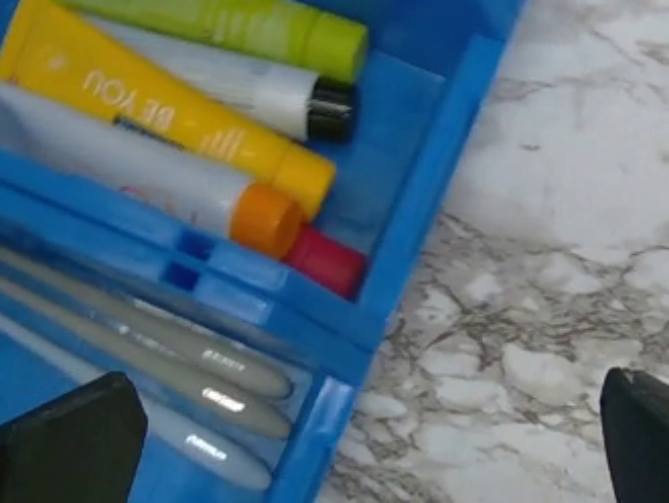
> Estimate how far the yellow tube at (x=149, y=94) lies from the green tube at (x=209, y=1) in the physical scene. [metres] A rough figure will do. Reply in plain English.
The green tube at (x=209, y=1) and the yellow tube at (x=149, y=94) sit about 0.06 m from each other.
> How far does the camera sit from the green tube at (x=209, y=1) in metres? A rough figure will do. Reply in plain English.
From the viewpoint of this photo, the green tube at (x=209, y=1) is 0.37 m away.
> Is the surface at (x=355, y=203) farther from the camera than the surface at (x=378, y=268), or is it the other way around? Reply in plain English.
Between the surface at (x=355, y=203) and the surface at (x=378, y=268), the object deeper in the scene is the surface at (x=355, y=203).
